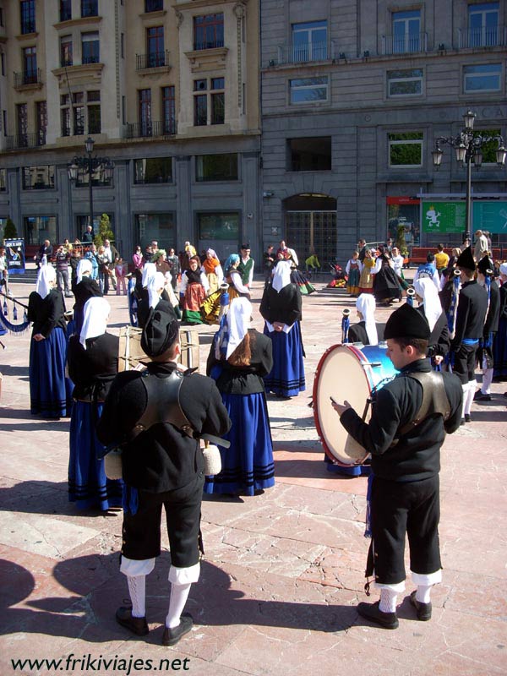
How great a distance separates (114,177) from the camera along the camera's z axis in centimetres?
3706

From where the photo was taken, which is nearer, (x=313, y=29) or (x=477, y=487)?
(x=477, y=487)

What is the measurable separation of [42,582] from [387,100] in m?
28.7

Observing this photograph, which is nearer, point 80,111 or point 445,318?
point 445,318

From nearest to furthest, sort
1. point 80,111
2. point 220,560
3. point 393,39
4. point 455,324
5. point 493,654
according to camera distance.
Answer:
1. point 493,654
2. point 220,560
3. point 455,324
4. point 393,39
5. point 80,111

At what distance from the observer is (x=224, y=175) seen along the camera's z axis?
34.3 metres

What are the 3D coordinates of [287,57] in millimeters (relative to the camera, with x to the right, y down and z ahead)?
(1483, -12174, 31547)

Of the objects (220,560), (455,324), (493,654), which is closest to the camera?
(493,654)

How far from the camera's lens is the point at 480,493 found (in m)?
6.35

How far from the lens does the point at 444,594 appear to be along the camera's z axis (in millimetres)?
4668

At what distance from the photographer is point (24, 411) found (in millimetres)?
9461

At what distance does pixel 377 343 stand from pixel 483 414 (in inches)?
124

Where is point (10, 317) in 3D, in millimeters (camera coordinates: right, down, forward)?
(-6355, -542, 19047)

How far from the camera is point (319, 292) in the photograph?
78.7 feet

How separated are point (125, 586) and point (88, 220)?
3580 cm

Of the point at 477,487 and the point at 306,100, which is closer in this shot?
the point at 477,487

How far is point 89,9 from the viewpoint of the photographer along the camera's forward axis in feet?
120

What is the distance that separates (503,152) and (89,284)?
16.0 m

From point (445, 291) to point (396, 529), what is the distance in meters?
5.56

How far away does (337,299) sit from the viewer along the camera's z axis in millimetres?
21859

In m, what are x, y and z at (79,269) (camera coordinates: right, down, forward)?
(-2.93, -1.16, 12.27)

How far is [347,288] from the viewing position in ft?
75.0

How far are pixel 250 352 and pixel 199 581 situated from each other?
2.08 meters
